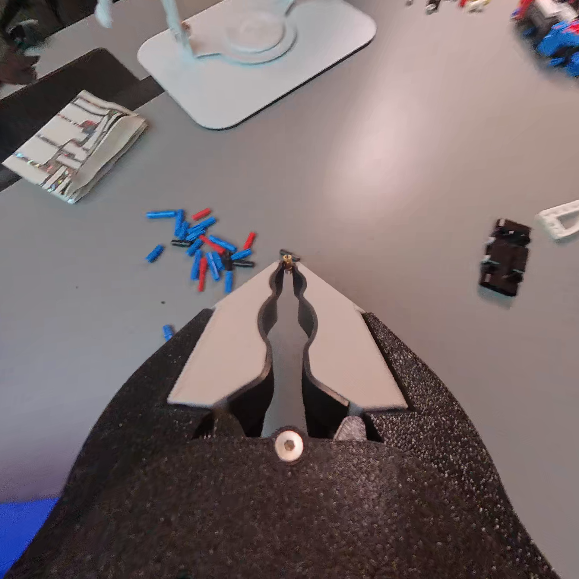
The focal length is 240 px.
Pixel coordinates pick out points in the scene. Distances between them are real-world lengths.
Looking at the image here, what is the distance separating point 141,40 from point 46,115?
137 millimetres

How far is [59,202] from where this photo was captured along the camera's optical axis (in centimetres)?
21.4

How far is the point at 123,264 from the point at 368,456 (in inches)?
8.40

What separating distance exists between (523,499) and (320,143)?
28.5 cm

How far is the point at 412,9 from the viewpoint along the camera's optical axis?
27.4 cm

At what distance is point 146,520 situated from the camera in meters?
0.042

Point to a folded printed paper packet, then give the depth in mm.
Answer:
(78, 147), 218 mm

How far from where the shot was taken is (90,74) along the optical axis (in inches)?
10.41

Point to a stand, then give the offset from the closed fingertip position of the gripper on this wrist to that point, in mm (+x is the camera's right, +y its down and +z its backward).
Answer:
[313,62], offset (25, -219, -97)

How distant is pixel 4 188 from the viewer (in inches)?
8.72

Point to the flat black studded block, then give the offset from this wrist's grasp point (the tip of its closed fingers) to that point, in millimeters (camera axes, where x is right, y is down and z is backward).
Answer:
(504, 258), offset (155, -8, -22)

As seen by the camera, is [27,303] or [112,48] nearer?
[27,303]

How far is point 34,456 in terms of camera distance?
15.4 centimetres

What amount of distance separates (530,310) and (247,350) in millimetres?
201

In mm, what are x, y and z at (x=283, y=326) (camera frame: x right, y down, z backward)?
(-4, 26, -173)

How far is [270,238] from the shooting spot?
0.195m

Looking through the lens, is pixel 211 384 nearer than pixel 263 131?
Yes

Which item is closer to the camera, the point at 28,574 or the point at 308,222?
the point at 28,574

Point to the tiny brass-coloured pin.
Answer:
(287, 260)

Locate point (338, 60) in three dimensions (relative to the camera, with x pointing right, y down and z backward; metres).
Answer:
(0.051, -0.237, -0.251)

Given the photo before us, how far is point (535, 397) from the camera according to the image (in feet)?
0.497
